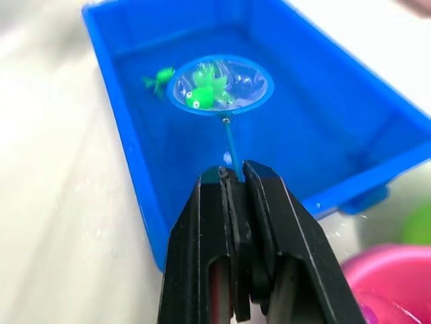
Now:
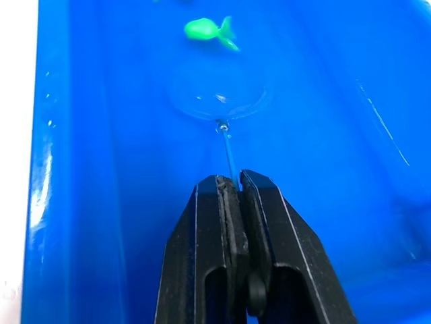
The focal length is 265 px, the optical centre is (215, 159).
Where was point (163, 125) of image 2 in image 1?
[194, 160]
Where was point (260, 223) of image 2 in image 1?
on the gripper
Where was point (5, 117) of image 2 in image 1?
[99, 179]
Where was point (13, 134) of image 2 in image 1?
[106, 188]
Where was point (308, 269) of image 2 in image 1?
on the gripper
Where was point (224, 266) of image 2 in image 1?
on the gripper
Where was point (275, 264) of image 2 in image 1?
on the gripper
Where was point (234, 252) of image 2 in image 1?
on the gripper
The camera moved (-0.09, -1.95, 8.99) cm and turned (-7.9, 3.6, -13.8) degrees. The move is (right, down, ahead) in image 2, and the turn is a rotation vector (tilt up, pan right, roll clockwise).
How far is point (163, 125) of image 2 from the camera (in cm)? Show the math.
Match in image 1: (194, 160)
Lens distortion: small
With the camera's turn undone = (194, 160) rotated by (7.9, -3.6, 13.8) degrees = (182, 116)
Disparity in x = 182 - 163 = 19 px
Pixels from centre = 182 - 215 = -33 px
Depth = (focal length × move right - pixels from centre × move ahead) / disparity = (265 × (-0.09) - (-33) × 8.99) / 19 = (-23.85 - (-296.67)) / 19 = 272.82 / 19 = 14.4 cm
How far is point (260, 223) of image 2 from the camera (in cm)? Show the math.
Match in image 1: it moves with the camera, so can't triangulate
Estimated depth ≈ 6.5 cm
